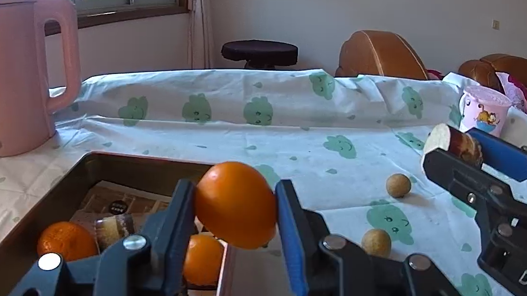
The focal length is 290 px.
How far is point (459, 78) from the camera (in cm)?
50.6
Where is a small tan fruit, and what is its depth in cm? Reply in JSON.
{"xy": [375, 242], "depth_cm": 18.6}
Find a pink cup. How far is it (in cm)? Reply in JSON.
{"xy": [482, 106], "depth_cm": 34.5}
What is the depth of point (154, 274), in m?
0.068
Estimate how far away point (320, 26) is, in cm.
235.6
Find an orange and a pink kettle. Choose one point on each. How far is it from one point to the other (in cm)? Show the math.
Orange: at (236, 204), depth: about 10.6 cm
Pink kettle: at (13, 108), depth: about 30.2 cm
Gap in the image plane: about 29.9 cm
Depth gap = 30.2 - 10.6 = 19.6 cm
Straight-line distance = sqrt(gap in the image plane^2 + depth gap^2) = sqrt(29.9^2 + 19.6^2) = 35.8 cm
